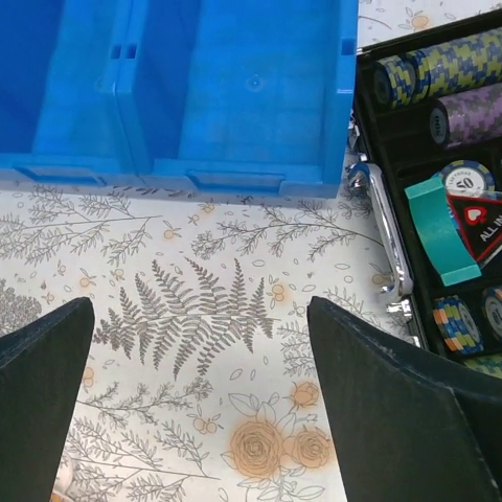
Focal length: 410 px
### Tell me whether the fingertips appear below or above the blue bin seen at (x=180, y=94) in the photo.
Below

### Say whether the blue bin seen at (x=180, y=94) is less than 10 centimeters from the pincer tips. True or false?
False

